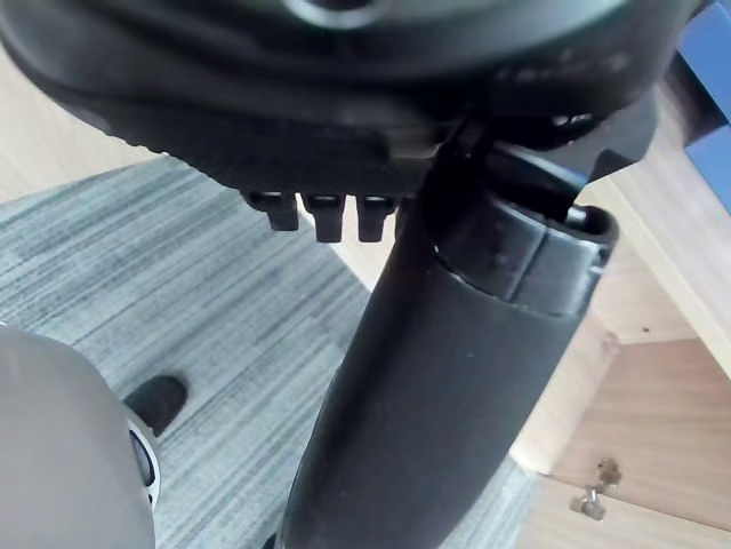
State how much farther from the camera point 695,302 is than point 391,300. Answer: 8.5 in.
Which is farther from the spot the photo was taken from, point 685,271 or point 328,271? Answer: Point 328,271.
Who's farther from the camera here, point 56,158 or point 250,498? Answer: Point 250,498.
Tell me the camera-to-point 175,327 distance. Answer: 20.8 in.
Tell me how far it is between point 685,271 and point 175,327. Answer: 24.1 in.
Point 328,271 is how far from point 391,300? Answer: 23.6 in.
